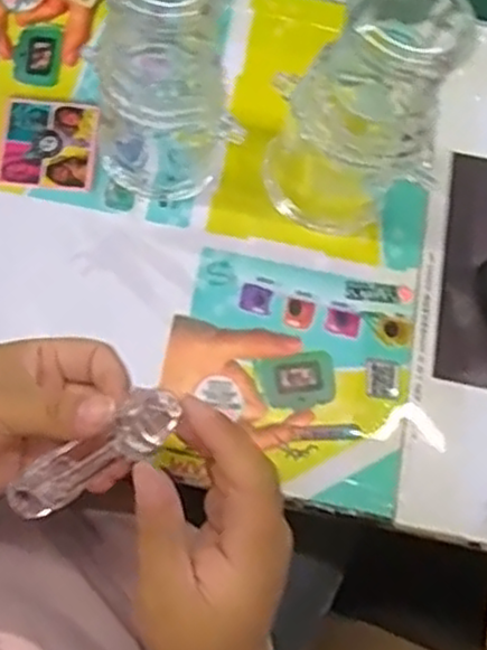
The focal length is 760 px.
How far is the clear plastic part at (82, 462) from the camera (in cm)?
32.8
